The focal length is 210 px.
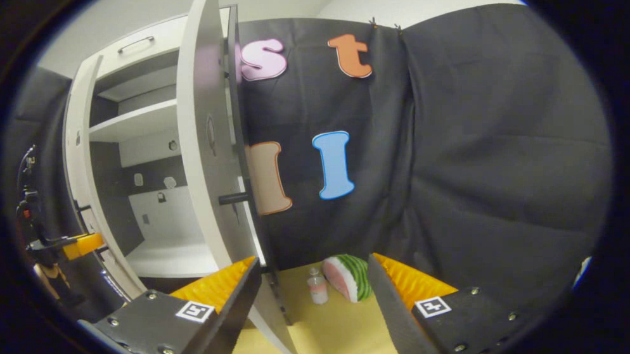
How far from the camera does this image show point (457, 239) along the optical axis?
1.769 ft

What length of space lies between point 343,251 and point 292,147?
0.538m

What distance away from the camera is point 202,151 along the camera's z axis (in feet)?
0.443

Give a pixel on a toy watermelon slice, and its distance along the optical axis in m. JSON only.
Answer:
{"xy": [347, 277], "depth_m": 0.566}

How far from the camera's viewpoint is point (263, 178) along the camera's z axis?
67.0cm

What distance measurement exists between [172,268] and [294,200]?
48.4 cm

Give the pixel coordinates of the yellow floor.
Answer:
(335, 335)

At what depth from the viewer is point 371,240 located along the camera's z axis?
32.73 inches

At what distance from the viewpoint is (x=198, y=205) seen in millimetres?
130

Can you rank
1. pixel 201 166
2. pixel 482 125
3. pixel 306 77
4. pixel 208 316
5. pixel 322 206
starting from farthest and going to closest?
pixel 322 206
pixel 306 77
pixel 482 125
pixel 201 166
pixel 208 316

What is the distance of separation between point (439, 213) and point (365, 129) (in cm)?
43.5

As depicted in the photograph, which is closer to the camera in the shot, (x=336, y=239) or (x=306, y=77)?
(x=306, y=77)

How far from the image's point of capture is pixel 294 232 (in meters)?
0.747

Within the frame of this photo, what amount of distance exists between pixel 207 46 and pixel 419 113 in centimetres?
71.1

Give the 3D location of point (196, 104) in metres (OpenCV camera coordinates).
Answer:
(-0.088, -0.061, 0.125)

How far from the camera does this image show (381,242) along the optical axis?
0.846 metres

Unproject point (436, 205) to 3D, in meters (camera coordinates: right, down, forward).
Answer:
(0.430, 0.115, 0.626)

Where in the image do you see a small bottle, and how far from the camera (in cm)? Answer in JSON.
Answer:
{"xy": [316, 288], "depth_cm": 54.8}

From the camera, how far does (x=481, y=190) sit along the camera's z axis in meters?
0.445

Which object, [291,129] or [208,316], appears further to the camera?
[291,129]
